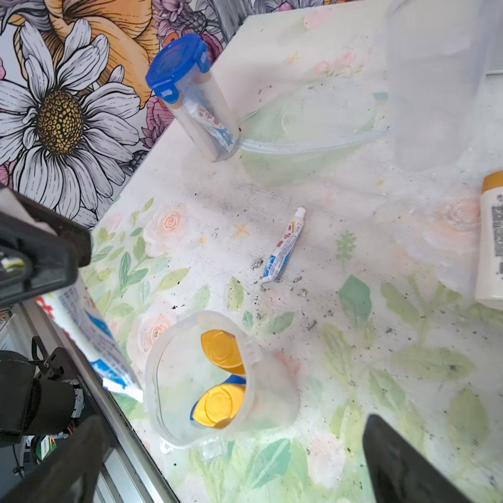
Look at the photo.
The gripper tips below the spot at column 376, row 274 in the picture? Yes.
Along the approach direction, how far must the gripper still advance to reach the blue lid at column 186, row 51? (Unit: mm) 365 millimetres or so.
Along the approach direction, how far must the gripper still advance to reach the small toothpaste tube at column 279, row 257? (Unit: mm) 239 millimetres or so.
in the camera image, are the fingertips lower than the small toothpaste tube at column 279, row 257 Yes.
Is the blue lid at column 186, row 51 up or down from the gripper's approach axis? Move the gripper up.
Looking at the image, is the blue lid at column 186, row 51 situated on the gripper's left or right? Looks like left.
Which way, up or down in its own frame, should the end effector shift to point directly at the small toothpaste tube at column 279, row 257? Move the gripper down.
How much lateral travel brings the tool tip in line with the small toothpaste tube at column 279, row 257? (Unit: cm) Best guess: 5.4 centimetres right.
